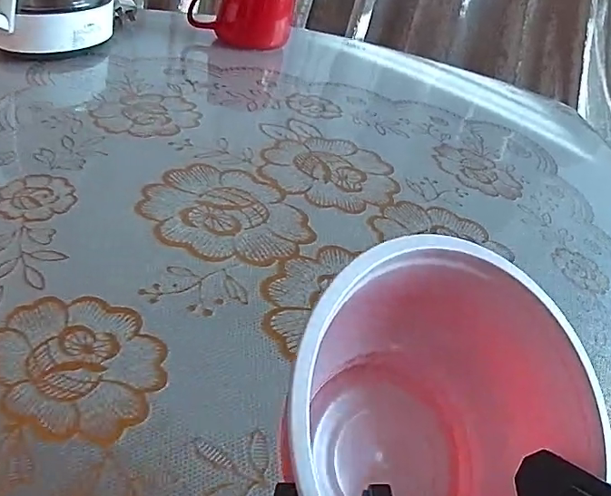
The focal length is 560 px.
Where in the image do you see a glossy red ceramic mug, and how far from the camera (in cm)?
(254, 7), 59.8 cm

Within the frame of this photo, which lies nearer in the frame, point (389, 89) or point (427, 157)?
point (427, 157)

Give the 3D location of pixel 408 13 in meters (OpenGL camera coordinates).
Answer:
(0.325, 0.793, -1.718)

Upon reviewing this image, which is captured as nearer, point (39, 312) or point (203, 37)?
point (39, 312)

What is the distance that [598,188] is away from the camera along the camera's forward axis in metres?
0.59

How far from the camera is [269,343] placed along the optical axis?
0.28 m

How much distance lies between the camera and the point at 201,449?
22.2 cm

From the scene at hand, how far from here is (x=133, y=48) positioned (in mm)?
569

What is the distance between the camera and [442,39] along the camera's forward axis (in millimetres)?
1690

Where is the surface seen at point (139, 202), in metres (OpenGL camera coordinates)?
(-0.107, 0.032, -0.350)

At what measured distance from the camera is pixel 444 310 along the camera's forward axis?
169 millimetres

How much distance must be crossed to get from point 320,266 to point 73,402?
0.558ft

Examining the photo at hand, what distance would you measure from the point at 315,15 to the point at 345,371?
1.78 meters

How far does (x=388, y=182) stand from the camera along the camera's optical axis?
0.45 meters

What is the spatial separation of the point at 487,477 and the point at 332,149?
1.134 feet

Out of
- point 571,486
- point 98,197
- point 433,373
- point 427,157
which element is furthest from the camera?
point 427,157

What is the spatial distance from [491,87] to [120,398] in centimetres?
72.2

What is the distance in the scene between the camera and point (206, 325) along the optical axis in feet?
0.92
